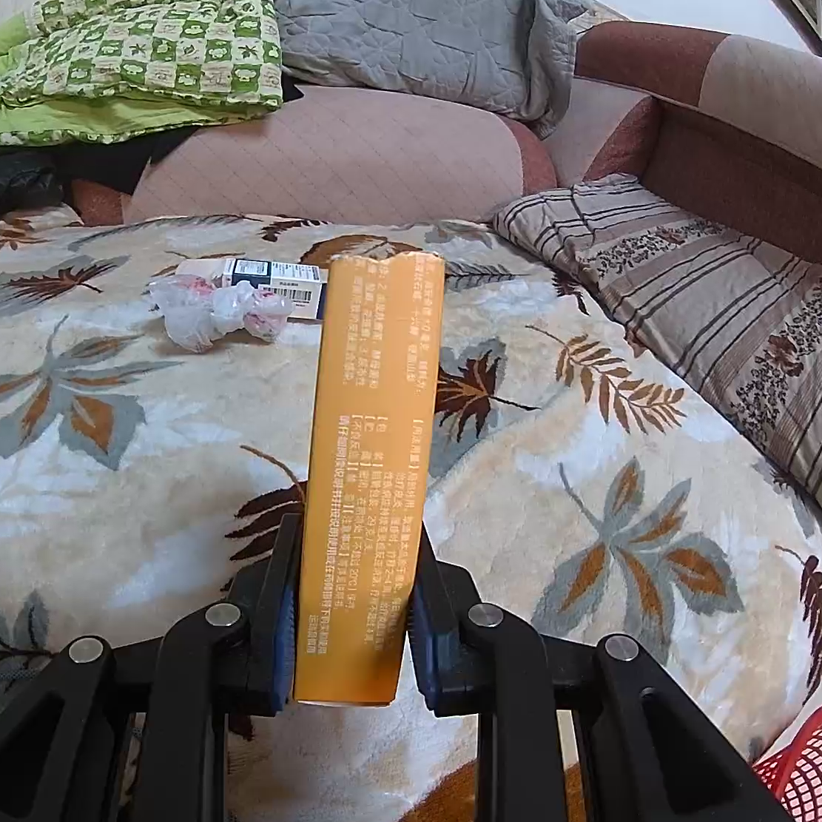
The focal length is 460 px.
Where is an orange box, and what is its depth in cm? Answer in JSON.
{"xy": [382, 321], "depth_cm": 8.7}
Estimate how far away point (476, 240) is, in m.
0.601
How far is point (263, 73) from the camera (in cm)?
47.2
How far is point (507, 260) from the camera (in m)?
0.555
